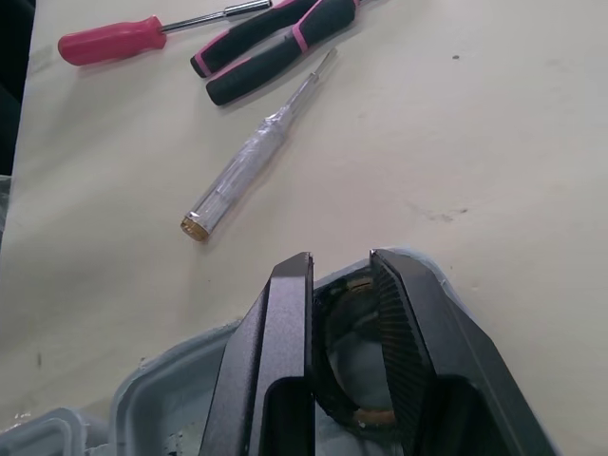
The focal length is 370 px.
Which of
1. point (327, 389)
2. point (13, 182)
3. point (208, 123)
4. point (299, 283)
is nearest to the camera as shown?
point (299, 283)

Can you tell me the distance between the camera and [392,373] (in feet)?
0.257

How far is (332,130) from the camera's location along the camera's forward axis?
20.0cm

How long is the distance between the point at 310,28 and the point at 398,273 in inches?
7.55

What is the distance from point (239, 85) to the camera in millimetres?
223

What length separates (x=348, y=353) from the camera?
120 mm

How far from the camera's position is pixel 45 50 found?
1.227ft

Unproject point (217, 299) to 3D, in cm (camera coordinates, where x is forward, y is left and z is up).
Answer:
(16.6, 4.0, -3.3)

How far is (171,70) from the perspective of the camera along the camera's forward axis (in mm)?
282

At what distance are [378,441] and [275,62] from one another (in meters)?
0.202

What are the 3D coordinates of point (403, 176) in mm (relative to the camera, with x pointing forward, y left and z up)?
(171, -45, 23)

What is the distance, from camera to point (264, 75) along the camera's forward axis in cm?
22.4

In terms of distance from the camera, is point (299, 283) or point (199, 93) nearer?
point (299, 283)

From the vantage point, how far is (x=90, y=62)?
1.001ft

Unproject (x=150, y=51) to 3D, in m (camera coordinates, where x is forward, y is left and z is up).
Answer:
(0.305, 0.128, 0.144)

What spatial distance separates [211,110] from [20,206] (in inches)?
5.78

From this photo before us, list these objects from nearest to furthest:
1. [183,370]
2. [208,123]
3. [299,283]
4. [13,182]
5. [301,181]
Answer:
1. [299,283]
2. [183,370]
3. [301,181]
4. [208,123]
5. [13,182]

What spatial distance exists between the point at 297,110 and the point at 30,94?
0.277m

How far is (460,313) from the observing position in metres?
0.069

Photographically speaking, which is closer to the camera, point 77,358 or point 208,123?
point 77,358

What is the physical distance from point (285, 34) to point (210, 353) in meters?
0.188

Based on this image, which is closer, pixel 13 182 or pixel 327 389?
pixel 327 389

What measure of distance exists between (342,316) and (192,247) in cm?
9.8
